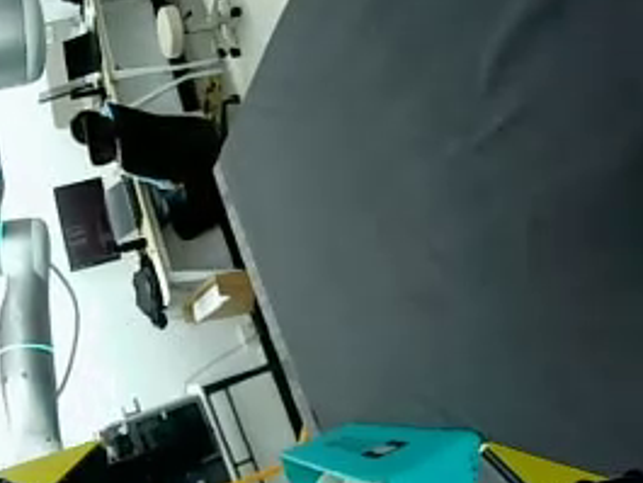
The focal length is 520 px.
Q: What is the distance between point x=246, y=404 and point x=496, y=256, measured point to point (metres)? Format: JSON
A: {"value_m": 3.17}
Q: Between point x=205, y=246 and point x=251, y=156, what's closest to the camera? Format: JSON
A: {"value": "point x=251, y=156"}
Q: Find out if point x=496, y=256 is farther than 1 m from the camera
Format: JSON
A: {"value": false}
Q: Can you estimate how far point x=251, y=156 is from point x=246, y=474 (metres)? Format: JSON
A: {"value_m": 2.84}
